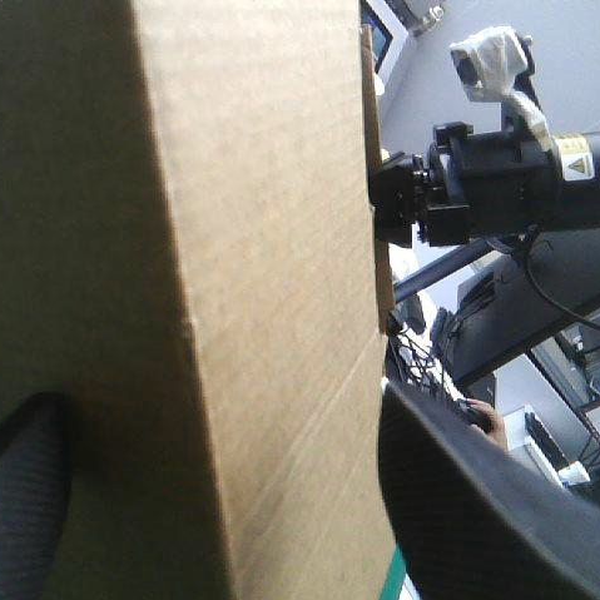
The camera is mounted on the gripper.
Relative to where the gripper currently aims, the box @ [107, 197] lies 2 cm left and 5 cm up.
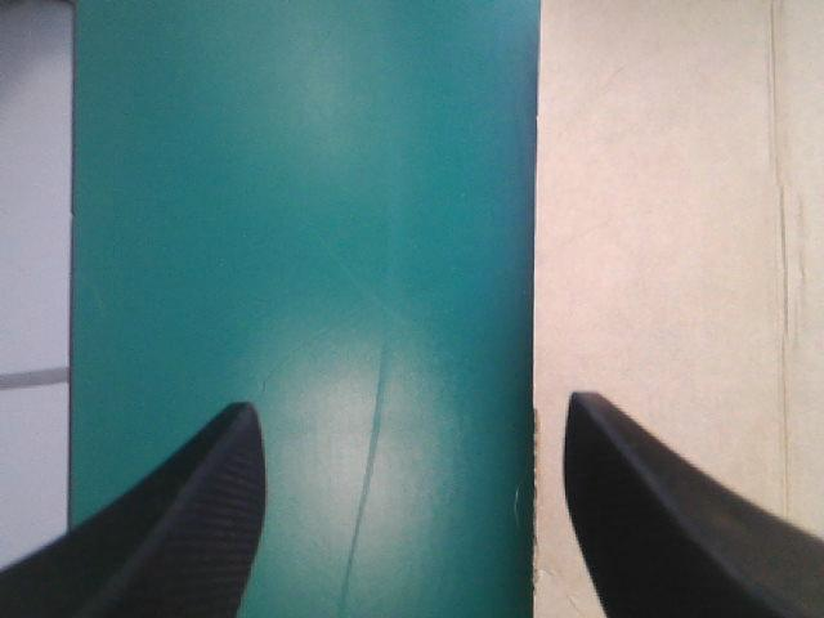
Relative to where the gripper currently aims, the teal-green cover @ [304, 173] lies 5 cm left and 0 cm up.
